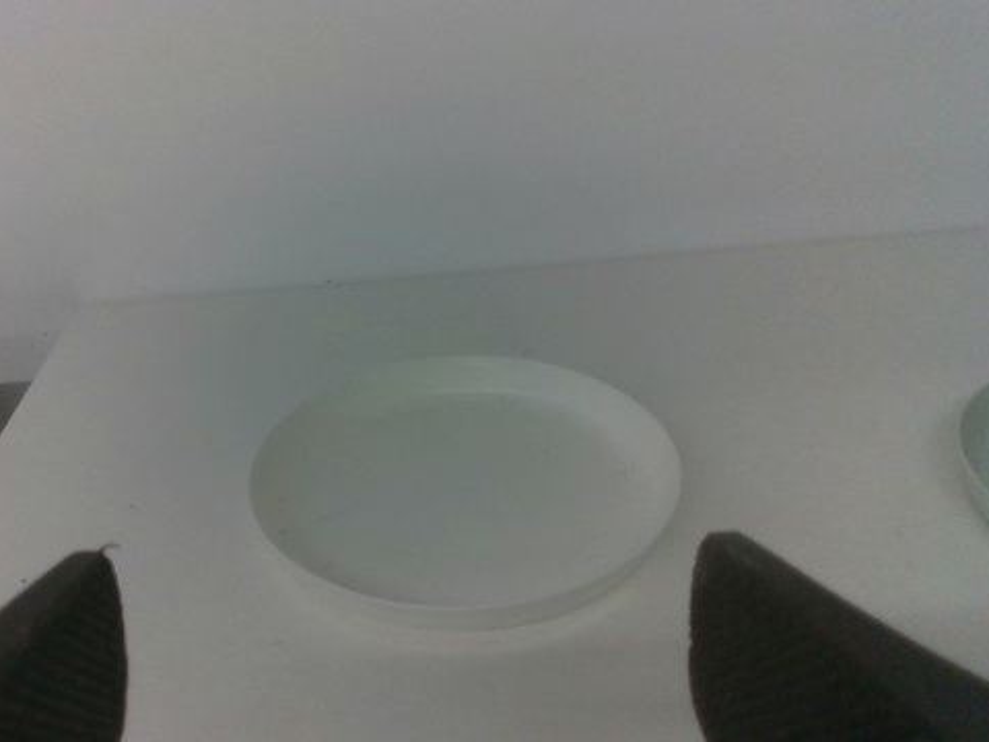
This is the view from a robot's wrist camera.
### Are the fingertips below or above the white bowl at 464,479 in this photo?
Below

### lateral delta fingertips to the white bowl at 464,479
Right 0.035 meters

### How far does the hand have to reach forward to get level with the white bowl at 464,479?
0.269 meters

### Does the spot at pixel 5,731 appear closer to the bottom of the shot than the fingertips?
Yes

